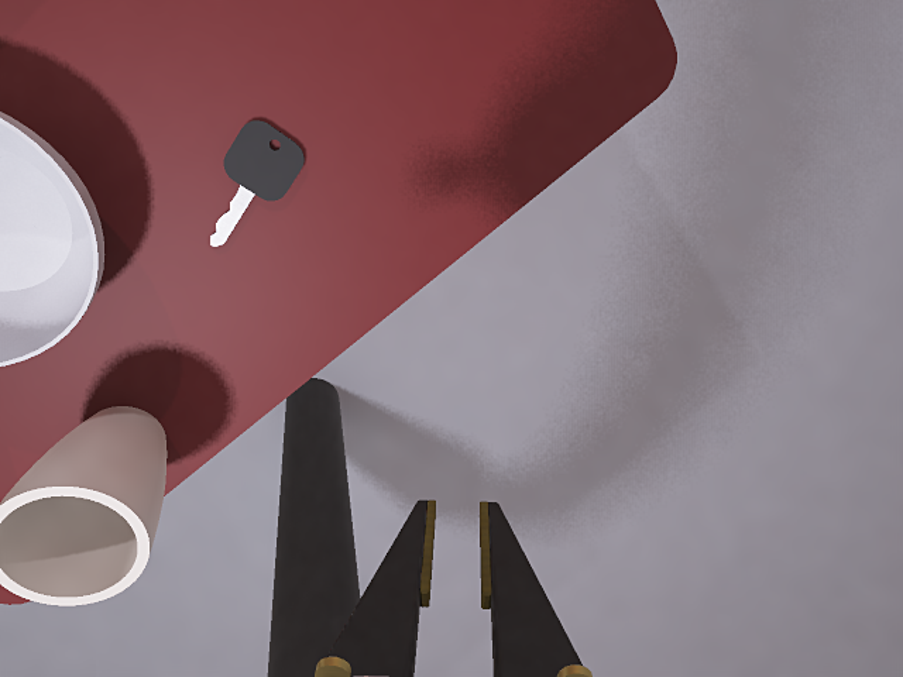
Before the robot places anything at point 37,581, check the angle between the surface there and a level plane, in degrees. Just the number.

89

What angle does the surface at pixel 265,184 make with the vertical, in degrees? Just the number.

90

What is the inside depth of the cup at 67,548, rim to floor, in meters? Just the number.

0.06

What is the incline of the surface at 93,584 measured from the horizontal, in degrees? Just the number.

89

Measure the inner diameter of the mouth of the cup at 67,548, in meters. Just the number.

0.04

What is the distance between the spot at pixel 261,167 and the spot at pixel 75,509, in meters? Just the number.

0.15

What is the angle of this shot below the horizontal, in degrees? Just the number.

64

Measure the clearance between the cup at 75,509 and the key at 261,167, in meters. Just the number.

0.08

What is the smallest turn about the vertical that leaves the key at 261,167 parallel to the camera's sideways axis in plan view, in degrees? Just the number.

53

